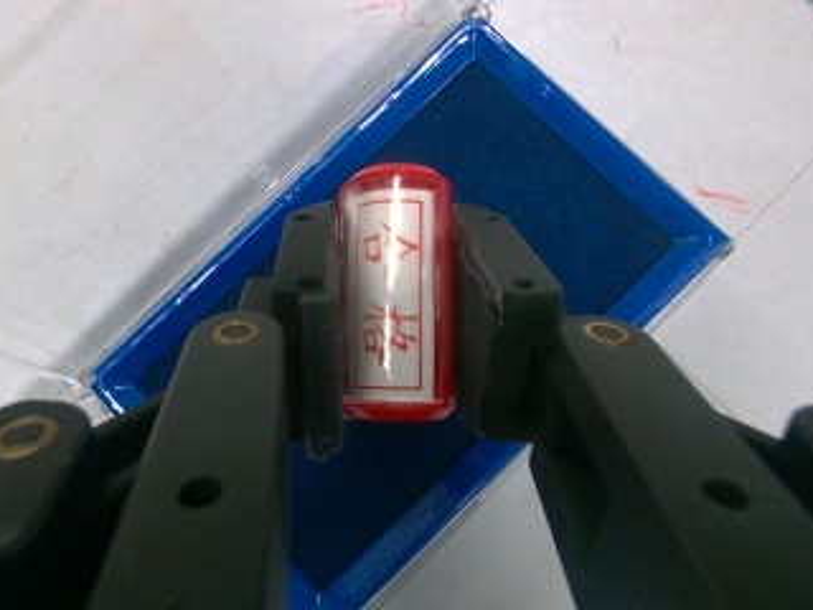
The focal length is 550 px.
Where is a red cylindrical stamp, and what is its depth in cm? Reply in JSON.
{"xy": [395, 209], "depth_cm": 10.3}
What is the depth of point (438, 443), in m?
0.127
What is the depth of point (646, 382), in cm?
6.9
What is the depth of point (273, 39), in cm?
15.7
